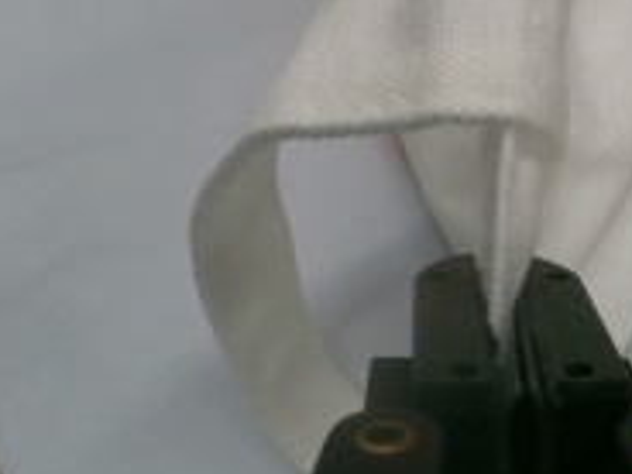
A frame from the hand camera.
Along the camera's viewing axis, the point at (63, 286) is 18.2 cm out.
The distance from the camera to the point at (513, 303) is 9.6 cm.
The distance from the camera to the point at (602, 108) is 13.0 cm.
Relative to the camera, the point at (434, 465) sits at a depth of 6.6 cm.
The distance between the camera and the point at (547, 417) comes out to 7.4 cm.
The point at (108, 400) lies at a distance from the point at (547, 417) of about 12.4 cm.
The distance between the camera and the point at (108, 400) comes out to 17.4 cm.
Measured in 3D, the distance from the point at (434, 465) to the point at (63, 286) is 13.5 cm.
